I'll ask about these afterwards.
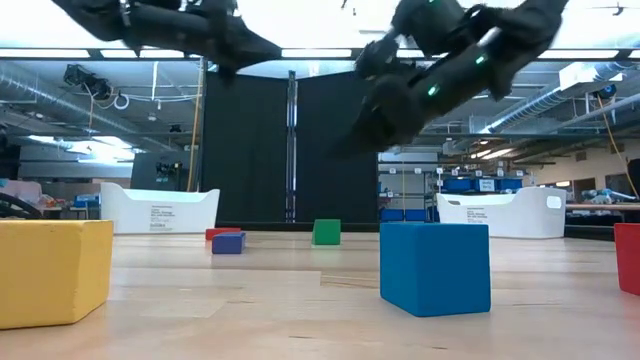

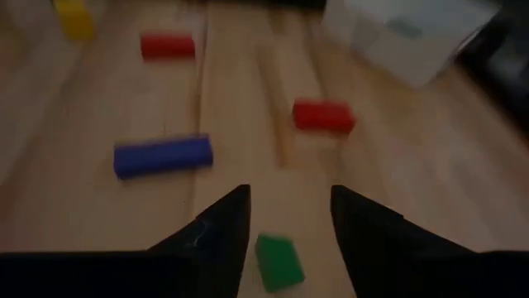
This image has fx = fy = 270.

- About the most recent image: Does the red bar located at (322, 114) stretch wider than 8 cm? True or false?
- false
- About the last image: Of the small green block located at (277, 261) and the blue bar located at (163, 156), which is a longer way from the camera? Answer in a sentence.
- That would be the blue bar.
